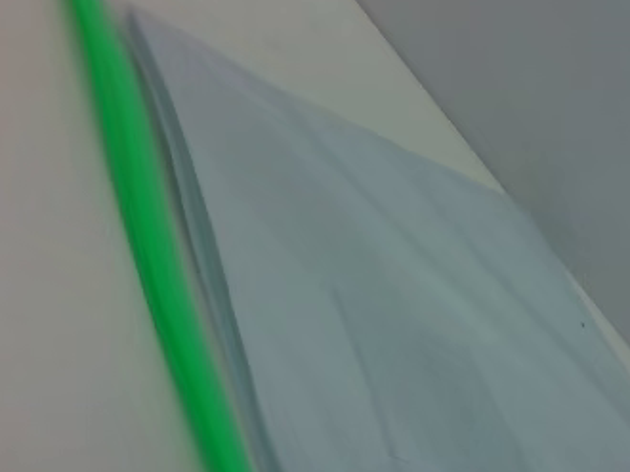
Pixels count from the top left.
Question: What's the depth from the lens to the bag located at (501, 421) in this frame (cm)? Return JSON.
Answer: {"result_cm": 35.1}

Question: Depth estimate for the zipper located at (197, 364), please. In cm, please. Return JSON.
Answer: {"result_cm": 26.5}

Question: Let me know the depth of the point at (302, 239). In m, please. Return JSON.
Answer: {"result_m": 0.347}

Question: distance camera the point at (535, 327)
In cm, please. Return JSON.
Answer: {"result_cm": 42.3}

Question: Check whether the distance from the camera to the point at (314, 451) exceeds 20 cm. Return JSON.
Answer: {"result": true}

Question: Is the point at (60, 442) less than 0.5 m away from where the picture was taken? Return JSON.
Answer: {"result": true}

